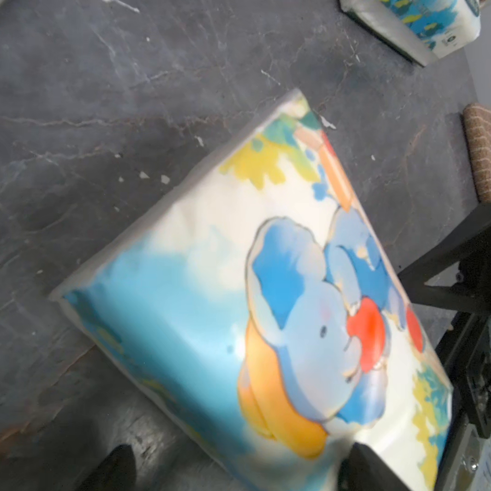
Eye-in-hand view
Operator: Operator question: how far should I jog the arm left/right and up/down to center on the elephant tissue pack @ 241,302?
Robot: That's 0.000 m left and 0.051 m up.
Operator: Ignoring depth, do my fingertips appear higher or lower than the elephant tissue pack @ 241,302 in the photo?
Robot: In the photo, the fingertips appear lower than the elephant tissue pack @ 241,302.
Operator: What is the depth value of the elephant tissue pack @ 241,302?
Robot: 0.072 m from the camera.
